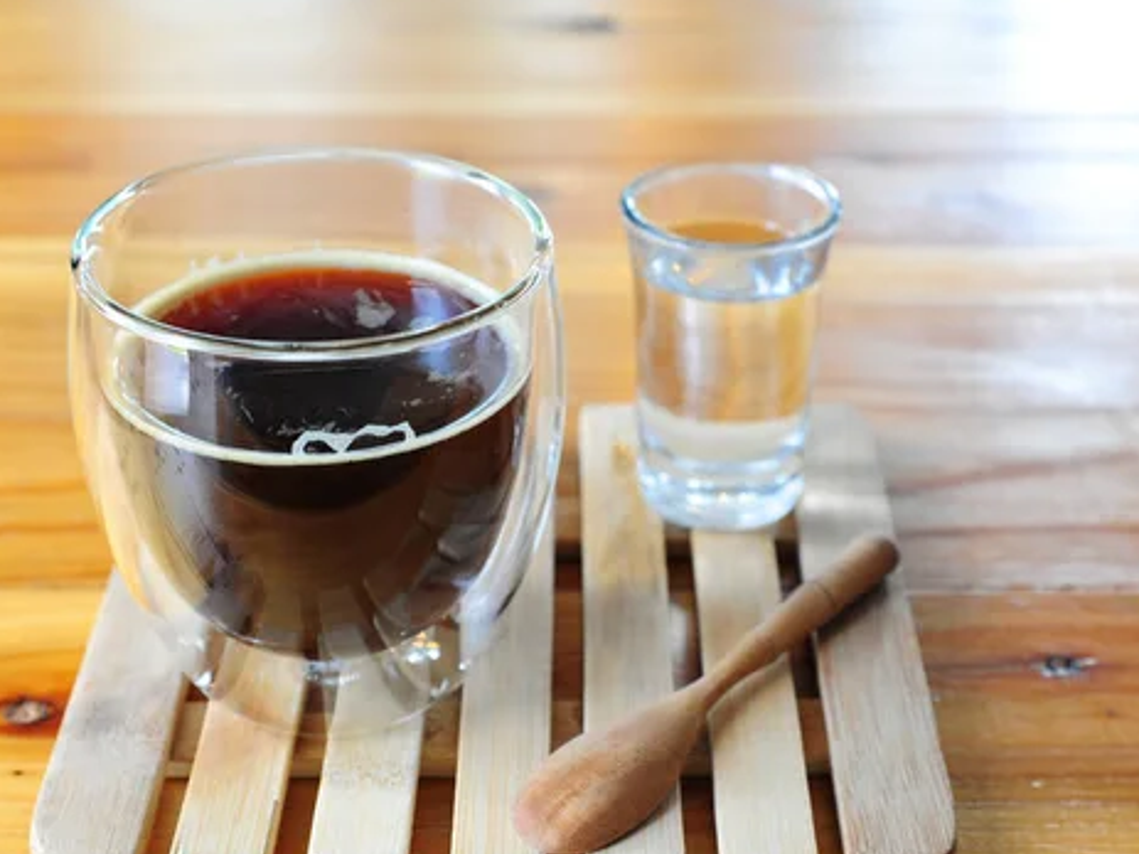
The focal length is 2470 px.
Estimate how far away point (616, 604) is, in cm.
48.4
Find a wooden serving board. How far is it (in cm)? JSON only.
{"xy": [525, 724], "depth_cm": 45.0}
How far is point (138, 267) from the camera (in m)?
0.474
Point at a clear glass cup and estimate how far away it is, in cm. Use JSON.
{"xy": [321, 422], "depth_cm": 42.1}
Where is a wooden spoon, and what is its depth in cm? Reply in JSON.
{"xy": [672, 724], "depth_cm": 44.0}
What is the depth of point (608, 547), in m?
0.501
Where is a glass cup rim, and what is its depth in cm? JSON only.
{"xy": [308, 350], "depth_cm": 40.8}
